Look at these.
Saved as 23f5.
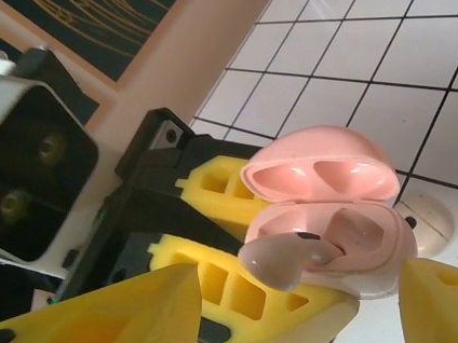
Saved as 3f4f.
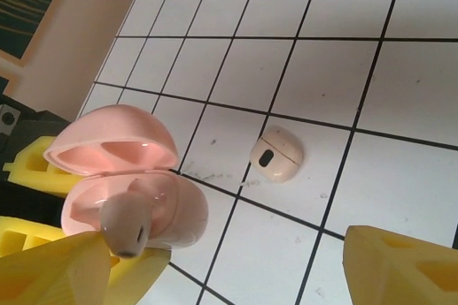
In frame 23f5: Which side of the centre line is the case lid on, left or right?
right
